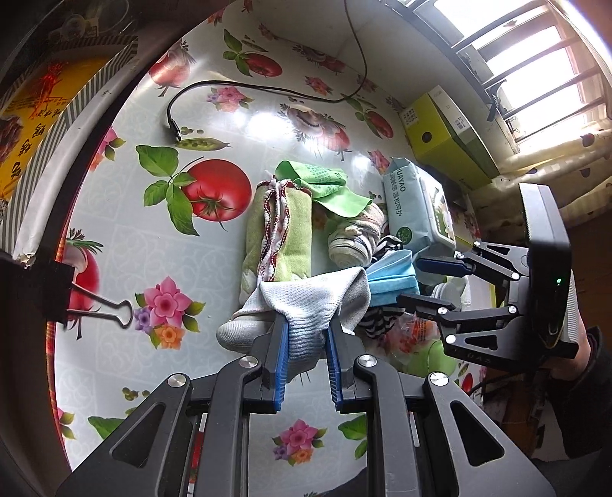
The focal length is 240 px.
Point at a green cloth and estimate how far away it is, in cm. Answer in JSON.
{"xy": [328, 187], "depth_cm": 24.7}
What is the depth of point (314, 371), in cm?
21.1
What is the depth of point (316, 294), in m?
0.117
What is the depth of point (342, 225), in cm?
23.7
